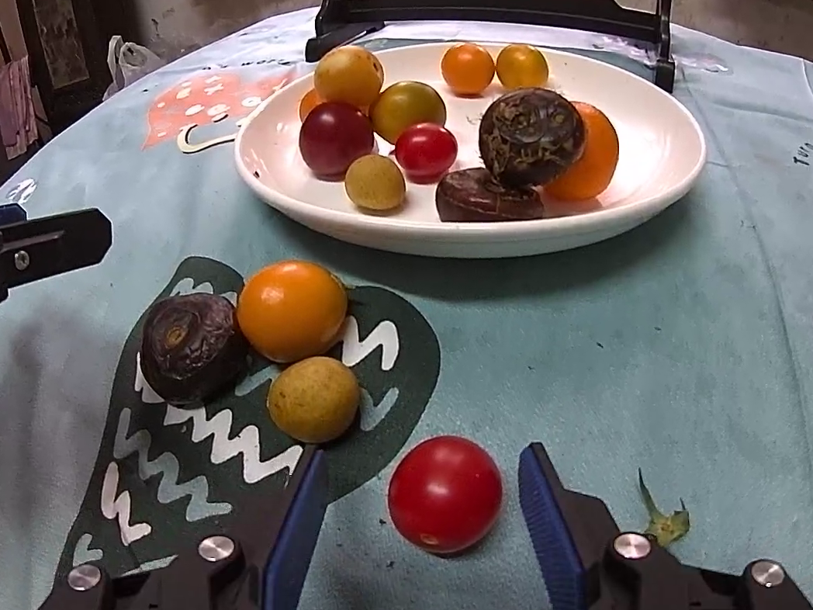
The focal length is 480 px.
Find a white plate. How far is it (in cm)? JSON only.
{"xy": [659, 134], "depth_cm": 23.4}
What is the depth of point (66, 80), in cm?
115.4
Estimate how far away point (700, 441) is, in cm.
13.0
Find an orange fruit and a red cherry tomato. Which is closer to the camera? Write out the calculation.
Orange fruit: pixel (292, 306), depth ≈ 15.0 cm
Red cherry tomato: pixel (426, 149), depth ≈ 21.0 cm
Depths: 15.0 < 21.0
Closer: orange fruit
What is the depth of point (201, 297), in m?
0.17
